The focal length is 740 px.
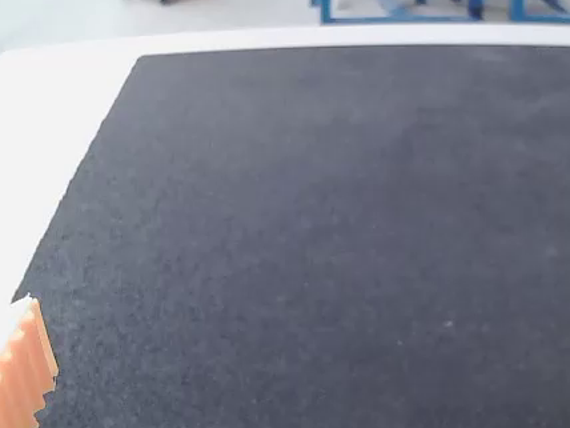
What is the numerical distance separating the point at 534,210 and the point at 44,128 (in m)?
0.511

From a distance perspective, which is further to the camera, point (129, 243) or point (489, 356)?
point (129, 243)

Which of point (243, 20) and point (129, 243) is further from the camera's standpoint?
point (243, 20)

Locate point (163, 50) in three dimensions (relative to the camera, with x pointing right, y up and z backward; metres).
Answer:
(-0.172, 0.228, -0.996)

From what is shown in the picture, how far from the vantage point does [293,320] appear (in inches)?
17.63

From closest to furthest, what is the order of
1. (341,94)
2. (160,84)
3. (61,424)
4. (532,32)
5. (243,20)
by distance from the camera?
(61,424) < (341,94) < (160,84) < (532,32) < (243,20)

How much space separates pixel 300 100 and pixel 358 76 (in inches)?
4.08

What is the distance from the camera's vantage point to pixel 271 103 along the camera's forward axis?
0.783m

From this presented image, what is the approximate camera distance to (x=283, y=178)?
0.622 meters

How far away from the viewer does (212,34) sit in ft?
3.455

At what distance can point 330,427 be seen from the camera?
14.38 inches

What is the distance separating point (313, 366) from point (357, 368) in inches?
0.98

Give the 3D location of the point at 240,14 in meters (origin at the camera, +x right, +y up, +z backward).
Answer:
(-0.291, 1.253, -4.490)

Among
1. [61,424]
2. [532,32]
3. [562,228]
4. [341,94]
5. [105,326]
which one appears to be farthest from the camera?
[532,32]

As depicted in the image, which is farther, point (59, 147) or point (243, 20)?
point (243, 20)

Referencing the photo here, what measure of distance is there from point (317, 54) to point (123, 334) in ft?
1.948

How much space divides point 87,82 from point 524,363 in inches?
26.66

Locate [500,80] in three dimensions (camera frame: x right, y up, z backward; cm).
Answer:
(25.5, 15.8, -83.5)

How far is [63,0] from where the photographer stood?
17.076 feet

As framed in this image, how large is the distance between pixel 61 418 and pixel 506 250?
0.322 m

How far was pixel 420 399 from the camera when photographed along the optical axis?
14.97 inches

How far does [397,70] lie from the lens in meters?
0.874

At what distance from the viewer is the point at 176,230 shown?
0.551 metres
